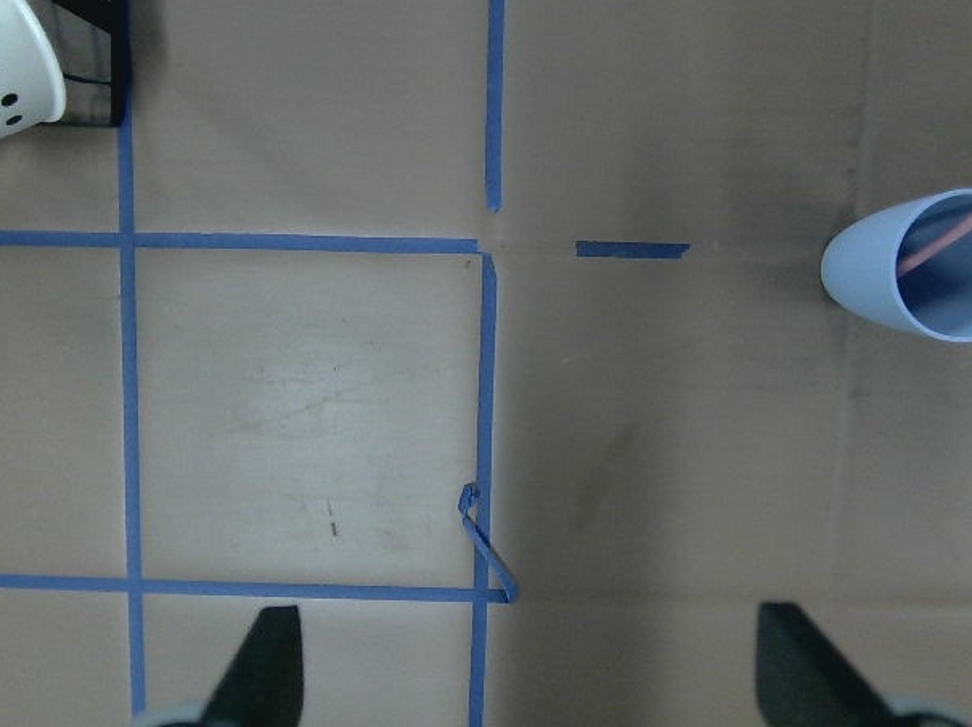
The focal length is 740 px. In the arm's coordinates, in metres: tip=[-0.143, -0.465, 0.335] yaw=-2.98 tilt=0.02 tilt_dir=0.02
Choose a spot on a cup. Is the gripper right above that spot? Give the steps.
Cup: at (921, 270)
Spot straight below the gripper: (503, 378)
Gap right in the picture: about 0.264 m
Gap up in the picture: about 0.071 m
Picture right, in the arm's axes = (cos(yaw), sin(yaw)) = (cos(-2.98), sin(-2.98)) = (-0.987, -0.161)
Picture up, in the arm's axes = (-sin(yaw), cos(yaw)) = (0.161, -0.987)
Move = gap right * picture right + gap up * picture up = 0.264 * (-0.987, -0.161) + 0.071 * (0.161, -0.987) = (-0.249, -0.113) m
New position = tip + move = (-0.143, -0.465) + (-0.249, -0.113) = (-0.392, -0.578) m
Distance to move = sqrt((-0.249)^2 + (-0.113)^2) = 0.273 m
Lined up (within 0.02 m)? 0.273 >= 0.02, so no
